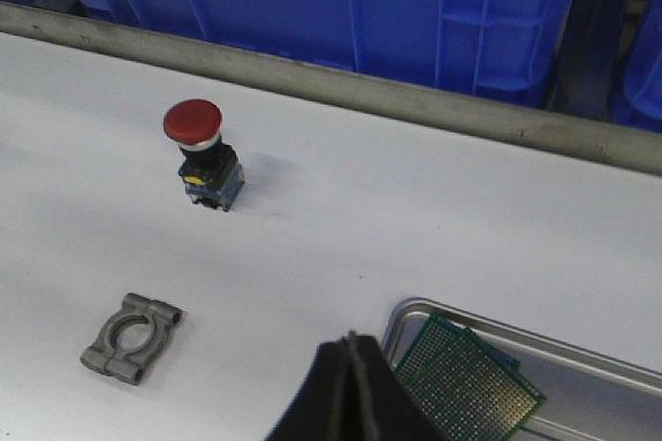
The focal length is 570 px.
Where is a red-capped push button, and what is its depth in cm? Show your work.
Position in the image: (192, 122)
Edge pixels: (164, 122), (220, 122)
Size in the image = 220 - 164 = 56 px
True size ≈ 3.7 cm
Distance = focal length × true size / size in the image = 570 × 3.7 / 56 = 37.7 cm
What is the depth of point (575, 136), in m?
0.420
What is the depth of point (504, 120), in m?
0.430
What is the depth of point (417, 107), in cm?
45.3
